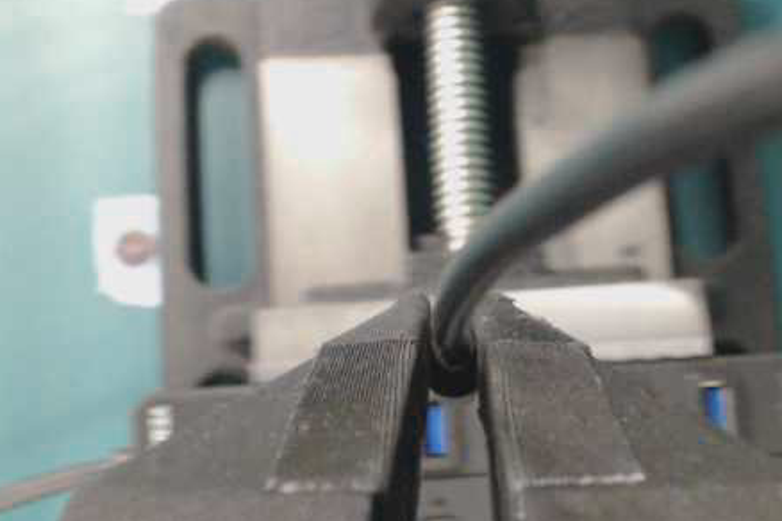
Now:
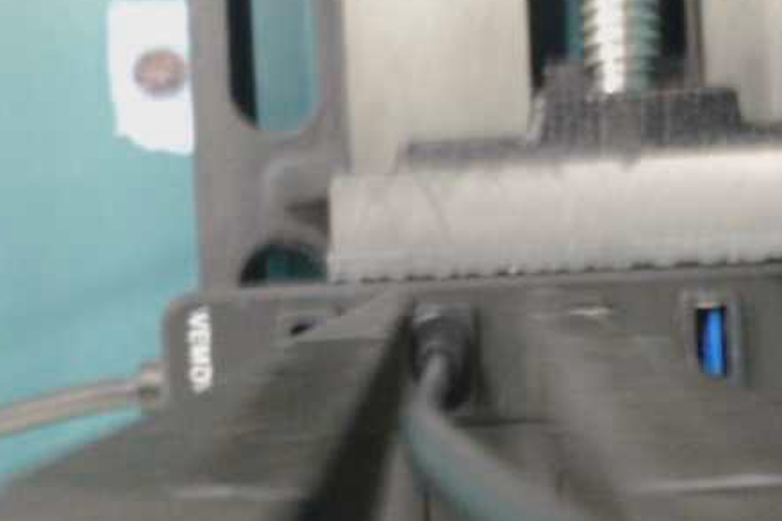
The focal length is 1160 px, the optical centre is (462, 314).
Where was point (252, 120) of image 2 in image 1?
[203, 280]
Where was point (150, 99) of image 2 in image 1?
[126, 267]
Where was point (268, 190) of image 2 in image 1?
[213, 331]
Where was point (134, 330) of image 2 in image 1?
[106, 444]
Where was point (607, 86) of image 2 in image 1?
[453, 245]
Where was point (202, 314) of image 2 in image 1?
[165, 408]
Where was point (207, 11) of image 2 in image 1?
[171, 202]
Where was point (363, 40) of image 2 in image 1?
[283, 219]
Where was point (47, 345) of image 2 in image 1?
[37, 456]
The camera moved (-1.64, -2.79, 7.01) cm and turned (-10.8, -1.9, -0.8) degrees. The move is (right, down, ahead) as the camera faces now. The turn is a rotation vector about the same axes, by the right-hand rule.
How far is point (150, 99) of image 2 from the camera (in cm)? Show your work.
Match in image 1: (126, 267)
Lens distortion: small
Corrected for the turn = (126, 267) rotated by (10.8, 1.9, 0.8) degrees = (161, 41)
Parallax in y = 41 - 99 = -58 px
Pixels from centre = 41 - 314 = -273 px
Depth = (focal length * move down - pixels from centre * move ahead) / parallax = (1160 * (-2.79) - (-273) * 7.01) / (-58) = (-3236.4 - (-1913.73)) / (-58) = -1322.67 / (-58) = 22.8 cm
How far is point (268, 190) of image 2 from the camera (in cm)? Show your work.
Match in image 1: (213, 331)
Lens distortion: small
Corrected for the turn = (213, 331) rotated by (10.8, 1.9, 0.8) degrees = (251, 108)
Parallax in y = 108 - 190 = -82 px
Pixels from centre = 108 - 314 = -206 px
Depth = (focal length * move down - pixels from centre * move ahead) / parallax = (1160 * (-2.79) - (-206) * 7.01) / (-82) = (-3236.4 - (-1444.06)) / (-82) = -1792.34 / (-82) = 21.9 cm
